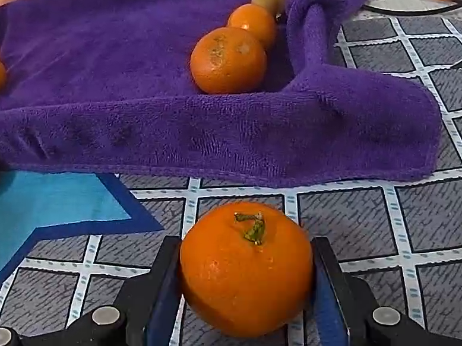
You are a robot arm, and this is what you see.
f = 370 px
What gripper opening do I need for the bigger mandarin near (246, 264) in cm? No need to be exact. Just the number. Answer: 4
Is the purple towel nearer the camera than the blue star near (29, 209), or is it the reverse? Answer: blue star
